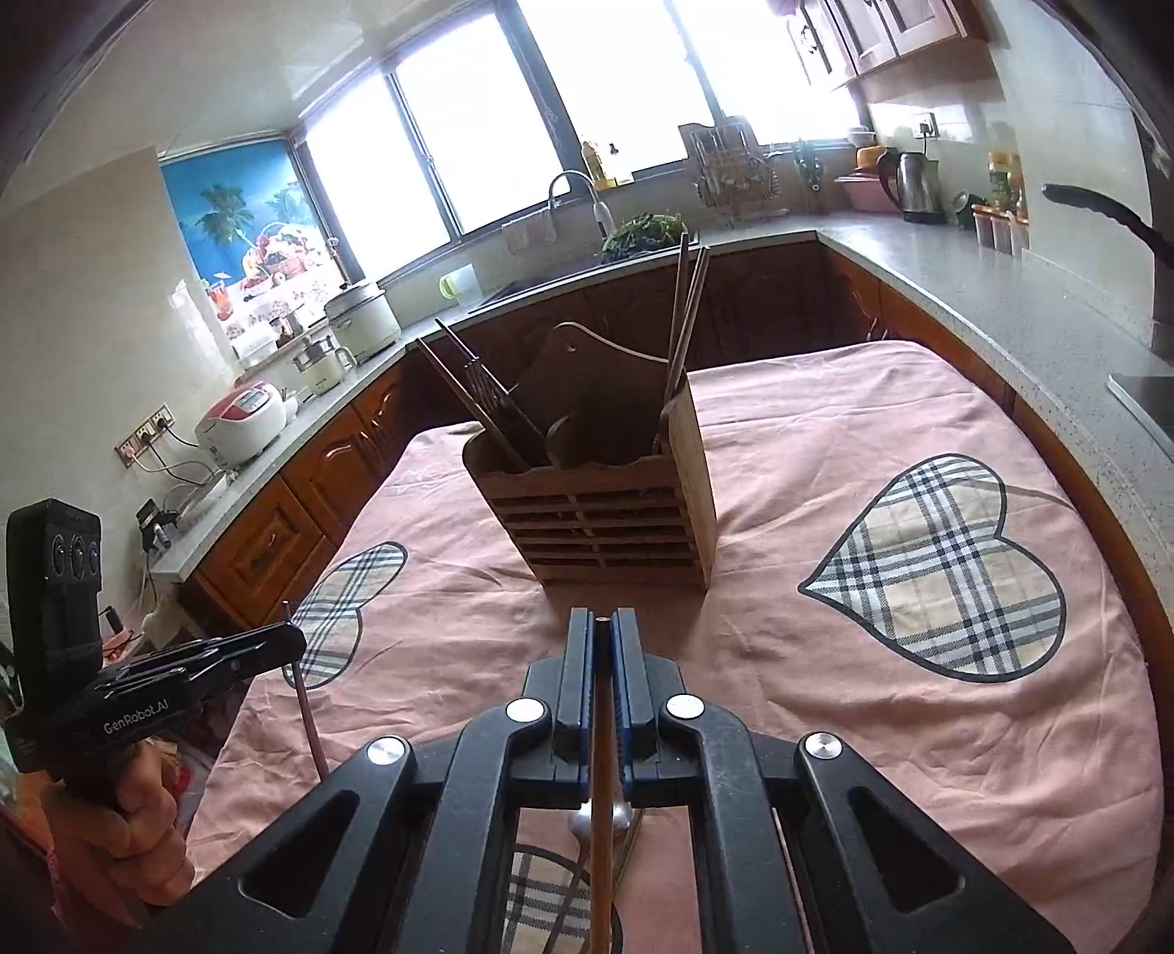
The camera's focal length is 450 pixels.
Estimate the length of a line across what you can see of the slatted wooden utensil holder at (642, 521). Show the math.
Actual span ≈ 18.1 cm
Edge pixels: (587, 582), (594, 334)
Span in pixels = √((594 - 587)² + (582 - 334)²) = 248 px
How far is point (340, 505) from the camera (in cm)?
118.3
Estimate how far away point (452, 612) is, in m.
0.376
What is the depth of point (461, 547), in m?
0.447
